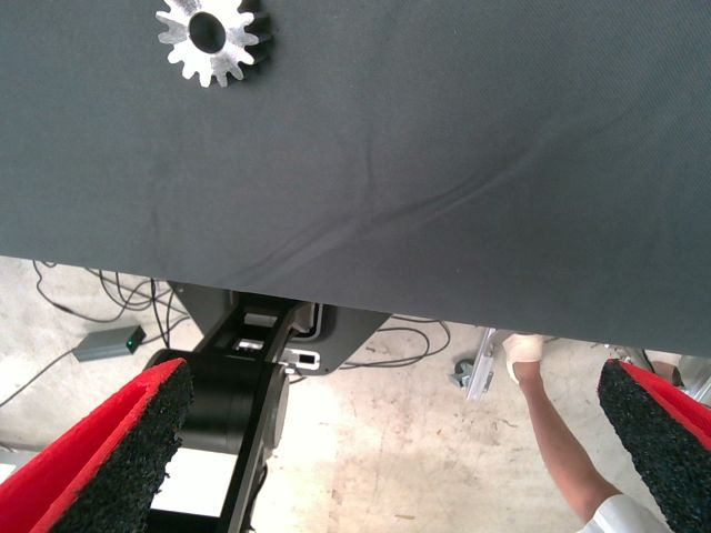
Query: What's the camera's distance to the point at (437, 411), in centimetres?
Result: Seen from the camera, the point at (437, 411) lies at a depth of 177 centimetres.
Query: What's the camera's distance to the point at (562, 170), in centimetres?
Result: Seen from the camera, the point at (562, 170) lies at a depth of 22 centimetres.
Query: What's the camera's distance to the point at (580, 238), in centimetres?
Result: Seen from the camera, the point at (580, 238) lies at a depth of 24 centimetres.
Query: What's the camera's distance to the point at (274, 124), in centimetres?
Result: Seen from the camera, the point at (274, 124) lies at a depth of 22 centimetres.
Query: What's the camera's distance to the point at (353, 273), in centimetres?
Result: Seen from the camera, the point at (353, 273) lies at a depth of 26 centimetres.
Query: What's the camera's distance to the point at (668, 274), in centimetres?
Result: Seen from the camera, the point at (668, 274) lies at a depth of 25 centimetres.
